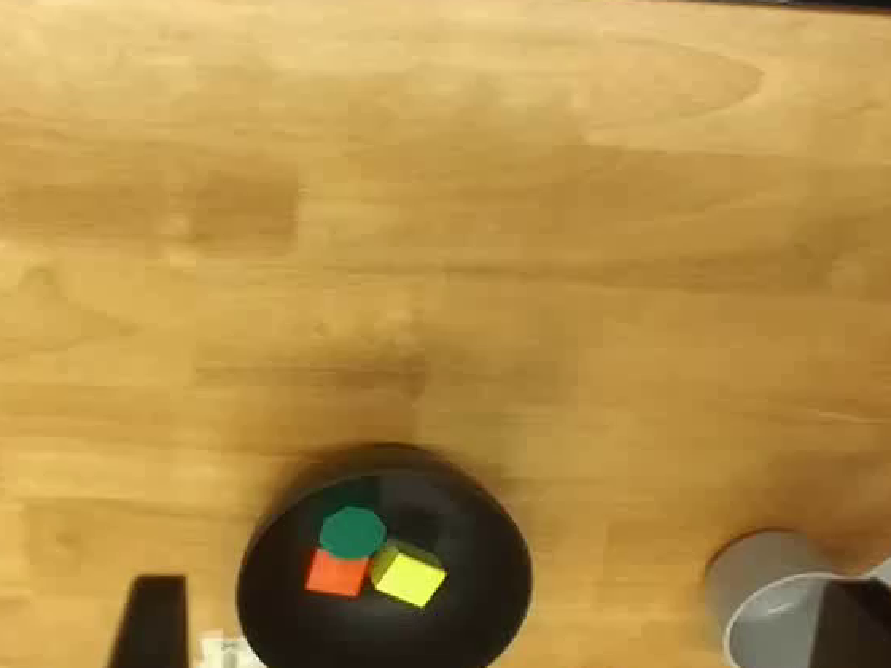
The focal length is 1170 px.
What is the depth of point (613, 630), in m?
0.769
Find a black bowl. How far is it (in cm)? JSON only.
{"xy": [374, 652], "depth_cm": 74.4}
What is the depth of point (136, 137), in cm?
59.2
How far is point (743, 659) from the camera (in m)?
0.715
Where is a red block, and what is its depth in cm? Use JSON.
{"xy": [331, 573], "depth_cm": 72.5}
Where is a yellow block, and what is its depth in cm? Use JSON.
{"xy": [409, 573], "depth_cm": 70.9}
